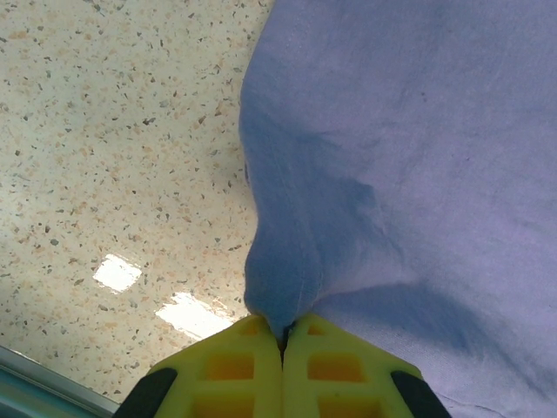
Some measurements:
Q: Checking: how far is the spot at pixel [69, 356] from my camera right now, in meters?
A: Approx. 0.173 meters.
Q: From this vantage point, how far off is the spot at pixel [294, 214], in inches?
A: Approx. 6.6 inches.
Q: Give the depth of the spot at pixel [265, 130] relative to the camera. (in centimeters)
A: Approx. 17.2 centimeters.
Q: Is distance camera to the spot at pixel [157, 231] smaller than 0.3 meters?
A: Yes.
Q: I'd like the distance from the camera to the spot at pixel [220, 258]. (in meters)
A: Approx. 0.180 meters.
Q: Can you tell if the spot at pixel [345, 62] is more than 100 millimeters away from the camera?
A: Yes.
